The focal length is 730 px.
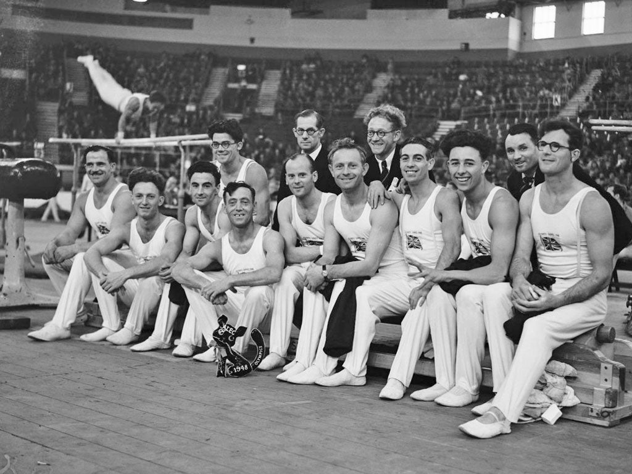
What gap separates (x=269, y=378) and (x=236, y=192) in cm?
122

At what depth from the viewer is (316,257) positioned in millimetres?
4879

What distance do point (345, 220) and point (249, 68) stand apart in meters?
23.0

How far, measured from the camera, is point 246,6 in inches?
1062

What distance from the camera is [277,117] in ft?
81.8

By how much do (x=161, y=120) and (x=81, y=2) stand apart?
16.5 ft

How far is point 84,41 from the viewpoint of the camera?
2509 centimetres

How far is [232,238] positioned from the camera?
4.95 m

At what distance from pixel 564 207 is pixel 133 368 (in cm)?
274

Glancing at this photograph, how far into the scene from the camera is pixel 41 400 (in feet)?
12.2

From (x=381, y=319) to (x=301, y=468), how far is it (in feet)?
5.94

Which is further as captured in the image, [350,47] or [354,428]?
[350,47]

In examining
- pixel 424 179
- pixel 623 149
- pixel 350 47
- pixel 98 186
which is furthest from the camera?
pixel 350 47

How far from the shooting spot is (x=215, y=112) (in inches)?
985

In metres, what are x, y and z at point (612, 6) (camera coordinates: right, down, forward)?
(8.88, -6.90, 21.83)

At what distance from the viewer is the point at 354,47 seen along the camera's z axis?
26.6m

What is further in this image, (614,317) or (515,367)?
(614,317)

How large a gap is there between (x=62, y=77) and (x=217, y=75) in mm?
5388

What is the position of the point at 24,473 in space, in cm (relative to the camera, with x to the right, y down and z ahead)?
(-103, 84, 259)

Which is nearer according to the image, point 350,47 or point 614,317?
point 614,317

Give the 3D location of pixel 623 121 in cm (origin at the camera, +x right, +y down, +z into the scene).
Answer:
(430, -161, 1019)

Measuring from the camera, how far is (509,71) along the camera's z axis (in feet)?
77.2

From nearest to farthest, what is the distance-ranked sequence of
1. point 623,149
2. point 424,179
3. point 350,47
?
point 424,179, point 623,149, point 350,47
